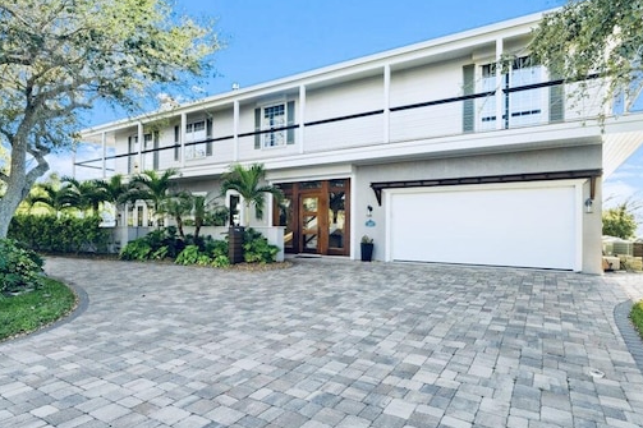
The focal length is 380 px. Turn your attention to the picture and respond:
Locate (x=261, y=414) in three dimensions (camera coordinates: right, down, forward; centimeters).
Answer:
(-44, 147, 273)

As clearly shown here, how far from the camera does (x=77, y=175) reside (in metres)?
19.2

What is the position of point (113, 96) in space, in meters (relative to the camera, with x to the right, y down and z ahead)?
(-4.97, -2.79, 9.40)

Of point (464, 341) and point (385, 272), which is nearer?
point (464, 341)

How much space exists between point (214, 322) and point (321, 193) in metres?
8.62

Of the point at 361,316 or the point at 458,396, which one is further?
the point at 361,316

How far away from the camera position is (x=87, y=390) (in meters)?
3.12

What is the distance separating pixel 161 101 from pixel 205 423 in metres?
9.91

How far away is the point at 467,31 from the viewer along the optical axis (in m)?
10.2

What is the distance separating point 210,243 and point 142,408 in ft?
32.6

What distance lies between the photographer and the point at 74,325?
5.09 meters

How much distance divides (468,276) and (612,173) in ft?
28.1

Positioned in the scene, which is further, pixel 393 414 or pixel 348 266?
pixel 348 266

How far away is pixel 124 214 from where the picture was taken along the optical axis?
58.5 feet

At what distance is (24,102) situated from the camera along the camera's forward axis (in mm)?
10577

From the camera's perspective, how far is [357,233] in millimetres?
12669

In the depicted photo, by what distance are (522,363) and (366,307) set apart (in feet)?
8.76

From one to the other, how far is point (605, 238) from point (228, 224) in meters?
12.7

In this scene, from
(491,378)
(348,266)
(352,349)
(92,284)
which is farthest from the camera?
(348,266)

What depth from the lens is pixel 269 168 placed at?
43.9 feet

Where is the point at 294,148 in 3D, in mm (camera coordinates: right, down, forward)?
(-980, -2363, 14321)

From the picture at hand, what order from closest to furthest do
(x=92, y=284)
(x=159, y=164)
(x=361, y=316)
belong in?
(x=361, y=316) < (x=92, y=284) < (x=159, y=164)

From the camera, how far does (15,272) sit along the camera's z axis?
288 inches
